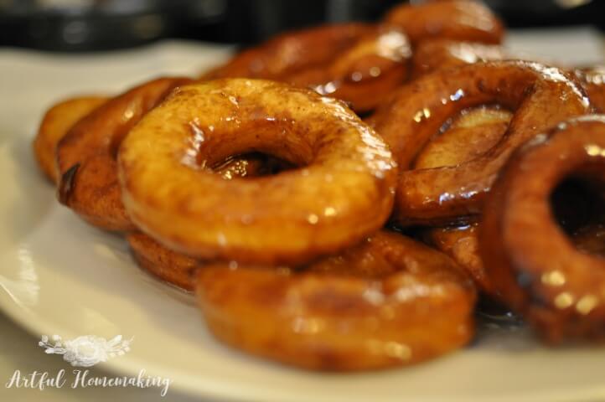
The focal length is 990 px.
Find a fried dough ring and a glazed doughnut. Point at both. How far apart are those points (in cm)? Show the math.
Fried dough ring: at (345, 306), depth ≈ 28.1 cm
Glazed doughnut: at (256, 204), depth ≈ 29.6 cm
Gap across the image ≈ 3.8 cm
Depth gap = 29.6 - 28.1 = 1.5 cm
Straight-line distance = √(gap across the image² + depth gap²) = √(3.8² + 1.5²) = 4.1 cm
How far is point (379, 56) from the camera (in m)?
0.436
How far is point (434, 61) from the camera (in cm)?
42.2
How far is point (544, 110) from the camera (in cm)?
34.1
